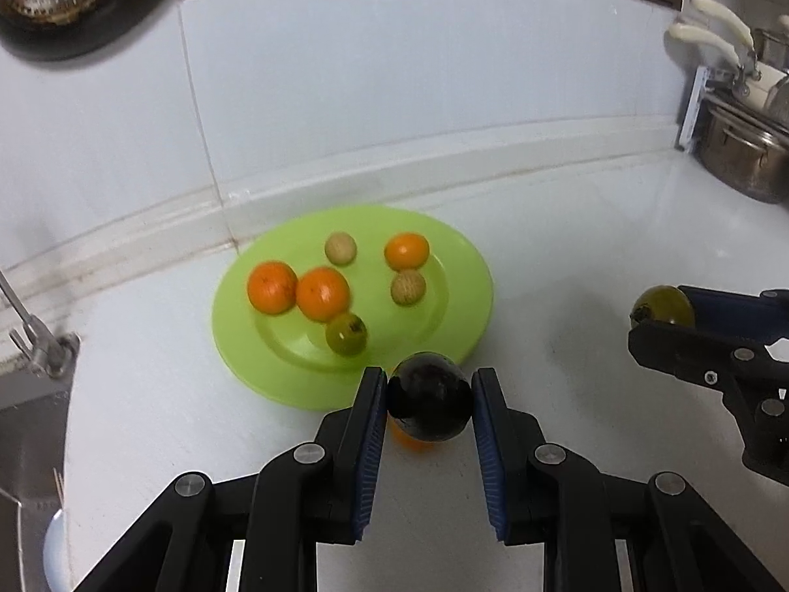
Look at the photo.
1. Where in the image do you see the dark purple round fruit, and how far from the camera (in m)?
[431, 406], 0.105 m
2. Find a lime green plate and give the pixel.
[460, 252]
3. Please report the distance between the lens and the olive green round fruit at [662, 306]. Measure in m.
0.139 m.
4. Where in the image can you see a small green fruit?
[346, 334]
